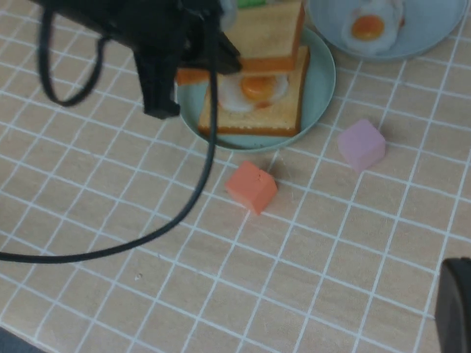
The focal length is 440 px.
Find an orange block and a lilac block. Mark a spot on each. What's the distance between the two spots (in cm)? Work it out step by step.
Orange block: at (250, 184), depth ≈ 44.1 cm
Lilac block: at (359, 140), depth ≈ 44.4 cm
Offset across the image ≈ 11.7 cm
Depth offset = 44.4 - 44.1 = 0.3 cm
Distance = √(offset across the image² + depth offset²) = √(11.7² + 0.3²) = 11.7 cm
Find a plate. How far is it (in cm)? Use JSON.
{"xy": [318, 92], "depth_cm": 51.0}
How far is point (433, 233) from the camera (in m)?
0.43
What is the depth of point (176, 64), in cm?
35.3
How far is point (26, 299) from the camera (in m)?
0.46
